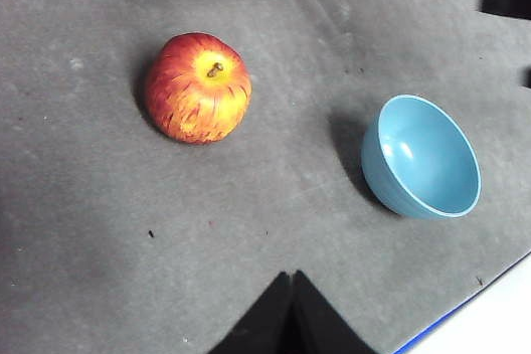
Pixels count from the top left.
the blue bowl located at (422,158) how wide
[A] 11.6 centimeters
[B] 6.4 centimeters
A
